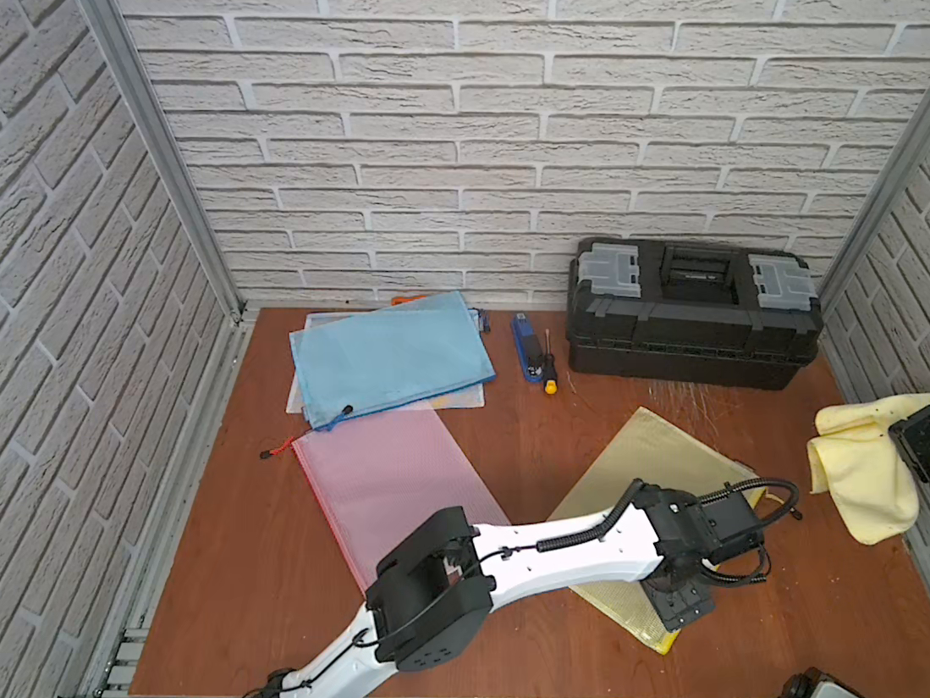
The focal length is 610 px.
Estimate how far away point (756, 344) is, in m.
1.000
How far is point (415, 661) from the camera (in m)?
0.498
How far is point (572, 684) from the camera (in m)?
0.816
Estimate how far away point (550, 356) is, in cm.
114.0
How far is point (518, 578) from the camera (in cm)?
51.8
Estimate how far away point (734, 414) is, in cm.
107.9
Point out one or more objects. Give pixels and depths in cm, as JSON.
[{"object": "black plastic toolbox", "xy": [706, 313], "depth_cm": 99.8}]
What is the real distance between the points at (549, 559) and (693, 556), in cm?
14.5
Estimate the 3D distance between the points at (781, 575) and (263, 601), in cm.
75.1
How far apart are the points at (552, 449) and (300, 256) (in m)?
0.606
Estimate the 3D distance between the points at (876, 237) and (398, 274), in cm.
87.9
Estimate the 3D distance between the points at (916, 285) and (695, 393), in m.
0.385
